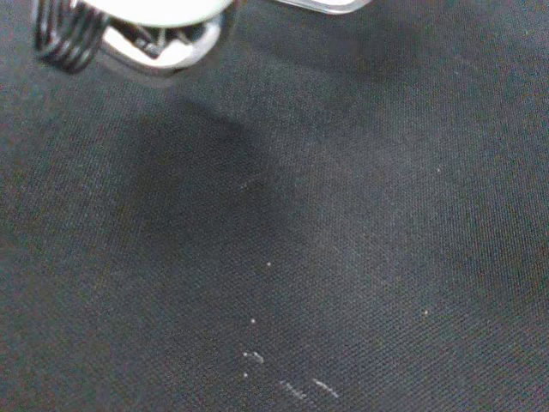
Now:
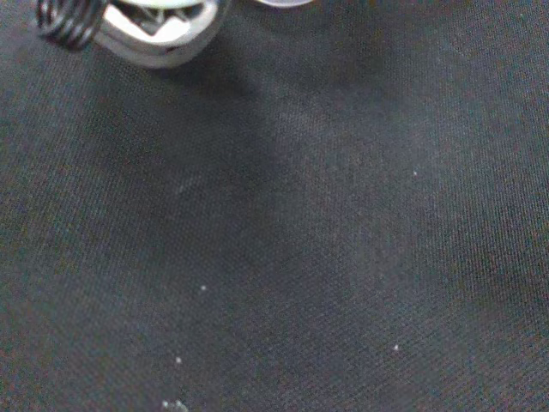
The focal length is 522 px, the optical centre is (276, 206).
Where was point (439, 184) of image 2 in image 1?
[459, 180]
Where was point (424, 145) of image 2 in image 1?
[445, 147]
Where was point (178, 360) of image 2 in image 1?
[252, 319]
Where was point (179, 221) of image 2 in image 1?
[245, 209]
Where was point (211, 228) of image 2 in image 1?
[271, 215]
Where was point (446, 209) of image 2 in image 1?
[465, 202]
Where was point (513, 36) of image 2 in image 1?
[520, 52]
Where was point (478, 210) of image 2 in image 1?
[491, 203]
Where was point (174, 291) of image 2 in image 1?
[245, 265]
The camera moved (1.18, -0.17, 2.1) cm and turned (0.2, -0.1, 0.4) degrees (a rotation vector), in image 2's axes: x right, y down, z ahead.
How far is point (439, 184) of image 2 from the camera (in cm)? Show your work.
In image 1: (459, 180)
Lens distortion: small
Without the rotation = (459, 180) rotated by (-0.2, 0.1, -0.4) degrees = (460, 181)
Parallax in x = 460 - 439 = 21 px
Pixels from centre = 460 - 276 = 184 px
Depth = (focal length * move right - pixels from centre * move ahead) / parallax = (522 * 1.18 - 184 * 2.1) / 21 = (615.96 - 386.4) / 21 = 229.56 / 21 = 10.9 cm
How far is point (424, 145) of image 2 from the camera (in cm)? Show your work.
In image 1: (445, 147)
Lens distortion: small
Without the rotation = (445, 147) rotated by (-0.2, 0.1, -0.4) degrees = (446, 148)
Parallax in x = 446 - 424 = 22 px
Pixels from centre = 446 - 276 = 170 px
Depth = (focal length * move right - pixels from centre * move ahead) / parallax = (522 * 1.18 - 170 * 2.1) / 22 = (615.96 - 357) / 22 = 258.96 / 22 = 11.8 cm
